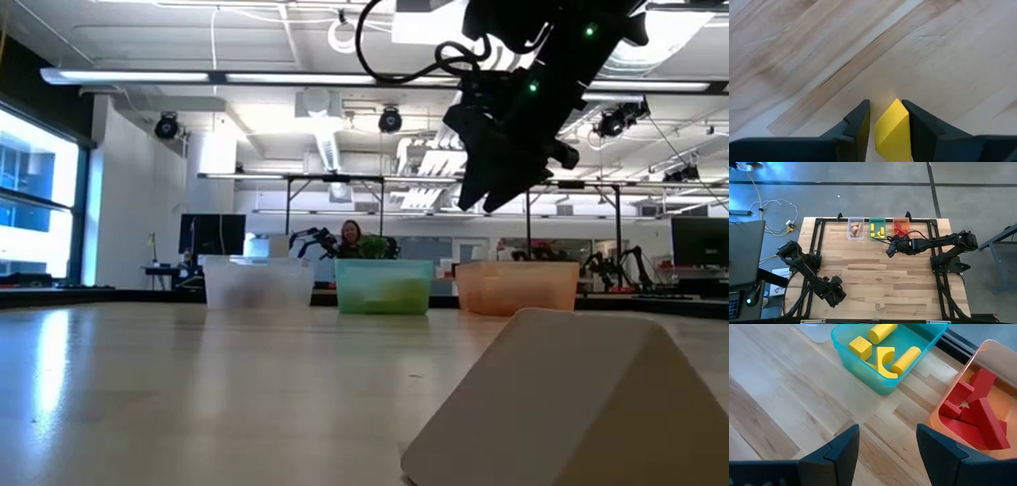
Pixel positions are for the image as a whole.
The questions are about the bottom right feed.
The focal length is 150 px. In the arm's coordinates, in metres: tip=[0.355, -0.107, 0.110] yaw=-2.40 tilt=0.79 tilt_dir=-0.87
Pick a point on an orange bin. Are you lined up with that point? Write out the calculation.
Orange bin: at (945, 414)
Going straight down, the gripper lands at: (879, 451)
Offset right in the picture: about 0.105 m
Offset up in the picture: about 0.056 m
Picture right, in the arm's axes = (cos(yaw), sin(yaw)) = (cos(-2.40), sin(-2.40)) = (-0.737, -0.675)
Picture up, in the arm's axes = (-sin(yaw), cos(yaw)) = (0.675, -0.737)
Move = offset right * picture right + offset up * picture up = 0.105 * (-0.737, -0.675) + 0.056 * (0.675, -0.737) = (-0.040, -0.112) m
Target = tip + move = (0.355, -0.107) + (-0.040, -0.112) = (0.315, -0.219) m
Length of the move = sqrt((-0.040)^2 + (-0.112)^2) = 0.119 m
Lined up (within 0.02 m)? 0.119 >= 0.02, so no
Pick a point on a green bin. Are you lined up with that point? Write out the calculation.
Green bin: at (863, 371)
Going straight down, the gripper lands at: (879, 451)
Offset right in the picture: about -0.026 m
Offset up in the picture: about 0.111 m
Picture right, in the arm's axes = (cos(yaw), sin(yaw)) = (cos(-2.40), sin(-2.40)) = (-0.737, -0.675)
Picture up, in the arm's axes = (-sin(yaw), cos(yaw)) = (0.675, -0.737)
Move = offset right * picture right + offset up * picture up = -0.026 * (-0.737, -0.675) + 0.111 * (0.675, -0.737) = (0.094, -0.064) m
Target = tip + move = (0.355, -0.107) + (0.094, -0.064) = (0.449, -0.171) m
Length of the move = sqrt(0.094^2 + (-0.064)^2) = 0.114 m
Lined up (within 0.02 m)? 0.114 >= 0.02, so no
